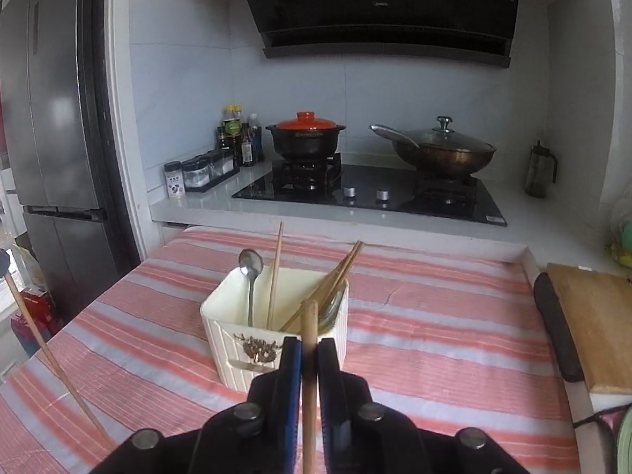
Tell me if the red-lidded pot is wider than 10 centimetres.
Yes
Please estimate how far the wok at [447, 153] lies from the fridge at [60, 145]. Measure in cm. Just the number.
124.4
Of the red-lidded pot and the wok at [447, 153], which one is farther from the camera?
red-lidded pot
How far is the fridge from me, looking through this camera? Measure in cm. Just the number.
87.5
